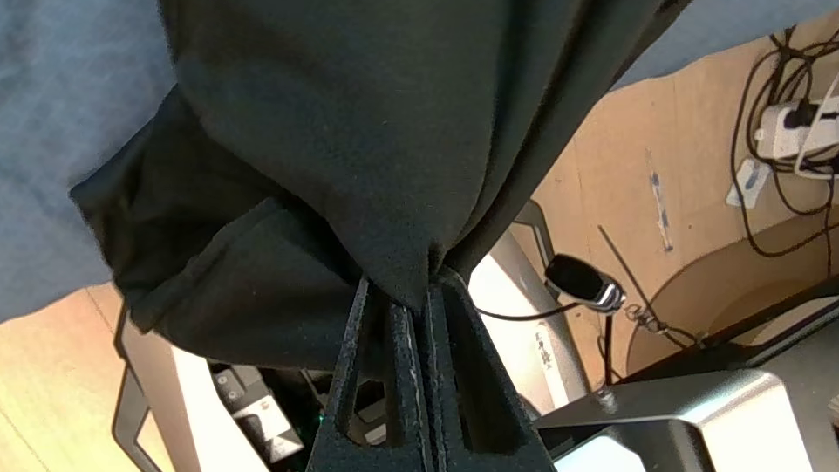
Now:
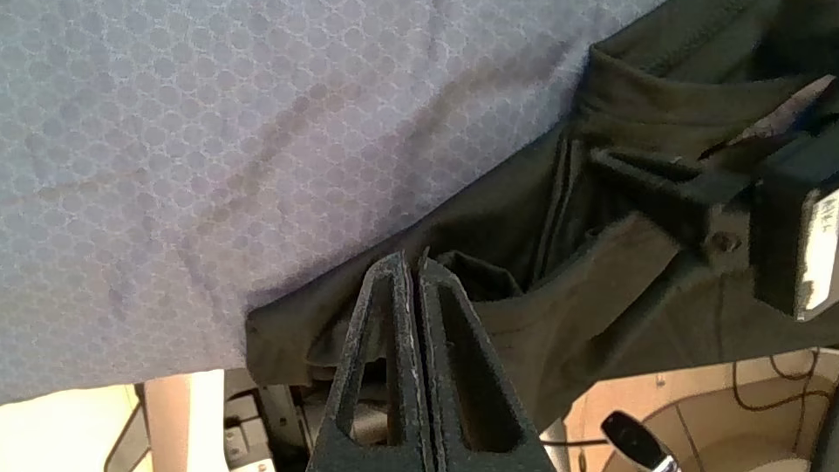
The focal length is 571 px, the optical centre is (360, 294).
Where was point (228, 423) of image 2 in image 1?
[218, 368]
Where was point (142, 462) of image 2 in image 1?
[146, 421]
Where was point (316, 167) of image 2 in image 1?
[74, 27]
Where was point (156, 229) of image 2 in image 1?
out of view
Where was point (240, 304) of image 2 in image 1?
[65, 193]
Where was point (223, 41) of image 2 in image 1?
out of view
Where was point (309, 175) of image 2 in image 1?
[71, 37]
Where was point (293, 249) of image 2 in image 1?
[92, 123]
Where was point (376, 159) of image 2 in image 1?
[134, 4]
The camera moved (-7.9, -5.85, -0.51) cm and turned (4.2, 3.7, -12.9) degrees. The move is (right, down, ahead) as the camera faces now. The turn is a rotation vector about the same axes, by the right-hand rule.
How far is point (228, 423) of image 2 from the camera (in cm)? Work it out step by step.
Same point in image 1: (218, 368)
Lens distortion: small
Without the rotation = (218, 368) rotated by (-4.2, -3.7, 12.9) degrees = (159, 374)
Shift in x = 159 - 228 = -69 px
Pixels from centre = 159 - 360 = -201 px
Depth = (focal length · move right - pixels from centre · move ahead) / shift = (571 · (-7.9) - (-201) · (-0.51)) / (-69) = (-4510.9 - 102.51) / (-69) = -4613.41 / (-69) = 66.9 cm
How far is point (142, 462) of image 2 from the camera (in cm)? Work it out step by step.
Same point in image 1: (146, 421)
Lens distortion: small
Without the rotation = (146, 421) rotated by (-4.2, -3.7, 12.9) degrees = (70, 412)
Shift in x = 70 - 142 = -72 px
Pixels from centre = 70 - 360 = -290 px
Depth = (focal length · move right - pixels from centre · move ahead) / shift = (571 · (-7.9) - (-290) · (-0.51)) / (-72) = (-4510.9 - 147.9) / (-72) = -4658.8 / (-72) = 64.7 cm
